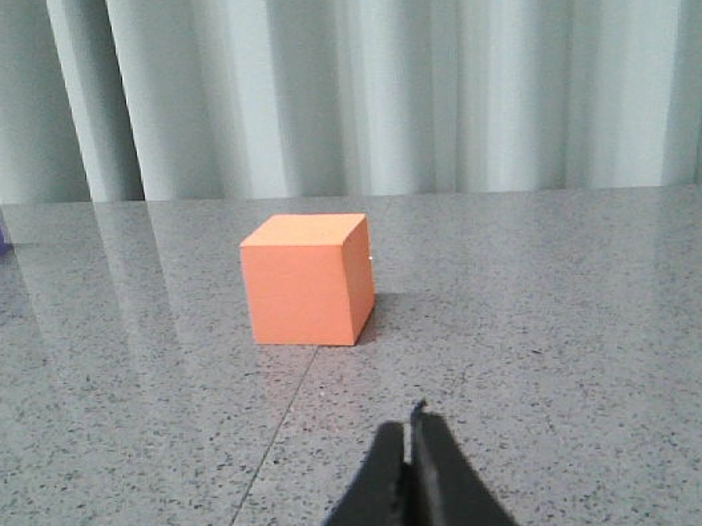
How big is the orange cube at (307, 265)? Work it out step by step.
Actual size ≈ 8.0 cm
Endpoints: (307, 215), (307, 343)
Size in pixels = 343 - 215 = 128 px
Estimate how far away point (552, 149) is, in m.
0.687
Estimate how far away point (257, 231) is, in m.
0.388
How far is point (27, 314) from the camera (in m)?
0.451
